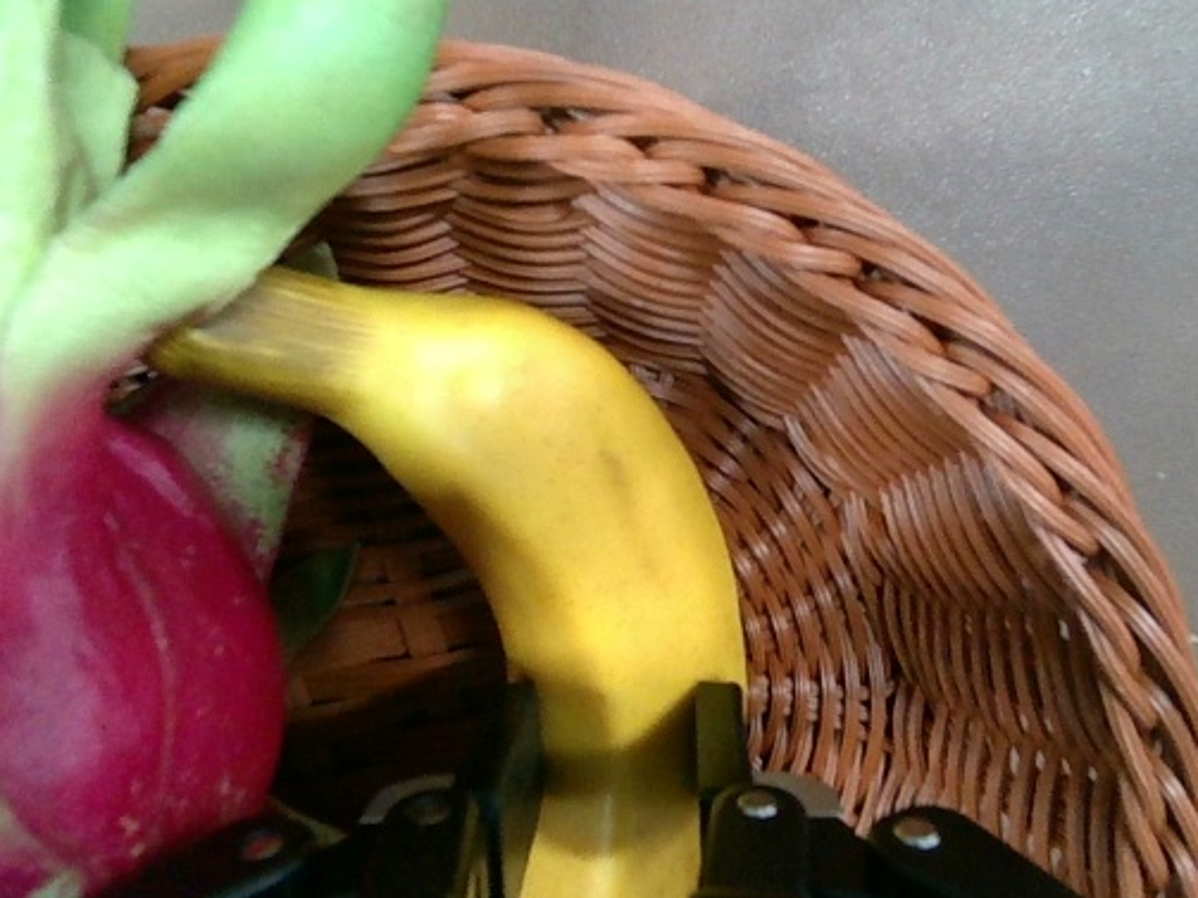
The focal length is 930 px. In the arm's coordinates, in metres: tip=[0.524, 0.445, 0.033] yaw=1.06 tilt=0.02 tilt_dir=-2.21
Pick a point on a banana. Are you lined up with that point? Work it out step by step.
Banana: pixel (510, 425)
Spot straight below the gripper: (616, 734)
Error right in the picture ≈ -0.011 m
Error up in the picture ≈ 0.060 m
Picture right, in the arm's axes = (cos(yaw), sin(yaw)) = (cos(1.06), sin(1.06)) = (0.489, 0.872)
Picture up, in the arm's axes = (-sin(yaw), cos(yaw)) = (-0.872, 0.489)
Move = error right × picture right + error up × picture up = -0.011 × (0.489, 0.872) + 0.060 × (-0.872, 0.489) = (-0.058, 0.020) m
Target = tip + move = (0.524, 0.445) + (-0.058, 0.020) = (0.466, 0.465) m
Length of the move = √((-0.058)² + 0.020²) = 0.061 m
Lined up (within 0.02 m)? 0.061 ≥ 0.02, so no
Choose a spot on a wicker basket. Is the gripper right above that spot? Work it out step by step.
Wicker basket: pixel (970, 639)
Spot straight below the gripper: (616, 734)
Error right in the picture ≈ 0.062 m
Error up in the picture ≈ 0.018 m
Picture right, in the arm's axes = (cos(yaw), sin(yaw)) = (cos(1.06), sin(1.06)) = (0.489, 0.872)
Picture up, in the arm's axes = (-sin(yaw), cos(yaw)) = (-0.872, 0.489)
Move = error right × picture right + error up × picture up = 0.062 × (0.489, 0.872) + 0.018 × (-0.872, 0.489) = (0.015, 0.063) m
Target = tip + move = (0.524, 0.445) + (0.015, 0.063) = (0.539, 0.508) m
Length of the move = √(0.015² + 0.063²) = 0.065 m
Lined up (within 0.02 m)? 0.065 ≥ 0.02, so no
